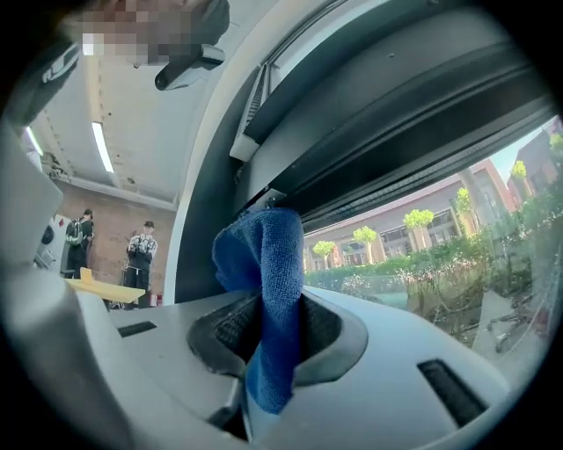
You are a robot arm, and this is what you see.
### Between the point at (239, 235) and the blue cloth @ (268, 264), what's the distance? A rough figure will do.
Looks like 4 centimeters.

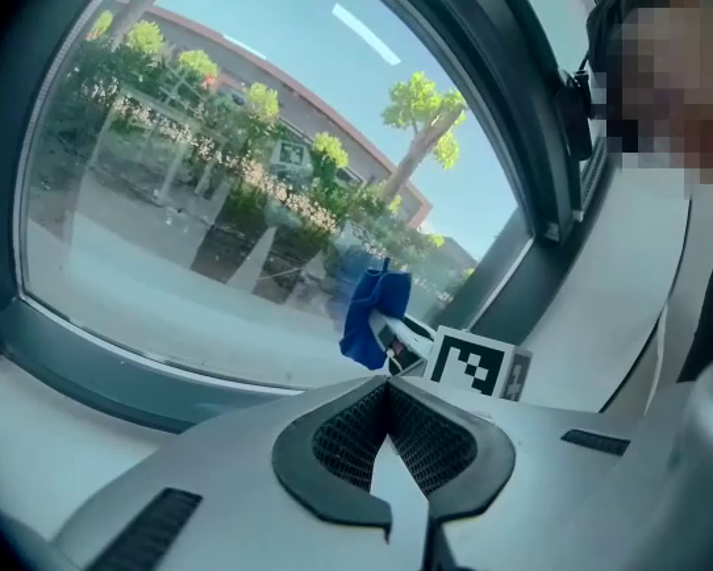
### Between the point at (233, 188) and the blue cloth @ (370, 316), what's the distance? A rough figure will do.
Looks like 25 centimeters.

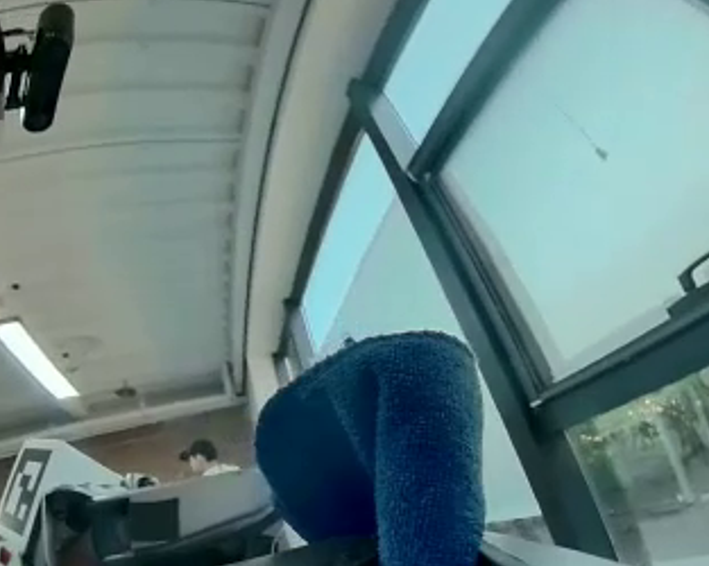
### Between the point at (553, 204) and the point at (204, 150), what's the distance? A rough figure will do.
Looks like 180 centimeters.

